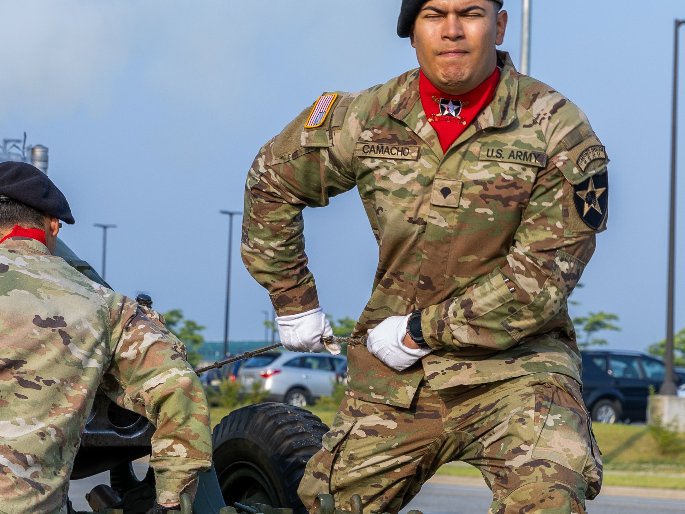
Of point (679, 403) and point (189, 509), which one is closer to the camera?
point (189, 509)

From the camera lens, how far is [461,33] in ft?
15.0

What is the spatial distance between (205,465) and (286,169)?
0.96m

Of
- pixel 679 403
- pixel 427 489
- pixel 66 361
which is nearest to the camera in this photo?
pixel 66 361

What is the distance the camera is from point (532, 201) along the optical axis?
4.59 meters

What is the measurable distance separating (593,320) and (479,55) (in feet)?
154

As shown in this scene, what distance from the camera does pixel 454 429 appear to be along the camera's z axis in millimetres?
4629

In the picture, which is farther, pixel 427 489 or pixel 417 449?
pixel 427 489

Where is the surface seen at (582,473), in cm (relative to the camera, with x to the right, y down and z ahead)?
(63, 57, 434)

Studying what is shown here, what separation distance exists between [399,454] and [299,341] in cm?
49

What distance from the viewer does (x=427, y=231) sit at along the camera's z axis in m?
4.68

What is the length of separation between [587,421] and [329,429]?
0.89 meters

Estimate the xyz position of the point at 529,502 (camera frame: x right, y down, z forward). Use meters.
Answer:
(0.49, 0.64, 4.31)

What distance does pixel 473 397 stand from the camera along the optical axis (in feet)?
15.1

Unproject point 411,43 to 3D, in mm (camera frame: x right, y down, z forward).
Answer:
(198, -617, 4816)

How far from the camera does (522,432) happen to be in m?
4.42

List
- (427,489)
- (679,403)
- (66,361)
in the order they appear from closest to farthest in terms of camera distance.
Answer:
1. (66,361)
2. (427,489)
3. (679,403)

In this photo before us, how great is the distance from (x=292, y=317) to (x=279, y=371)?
30.7 m

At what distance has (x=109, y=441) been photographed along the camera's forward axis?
5.57m

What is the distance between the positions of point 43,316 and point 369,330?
975mm

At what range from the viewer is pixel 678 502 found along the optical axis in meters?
19.2

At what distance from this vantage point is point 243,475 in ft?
19.3
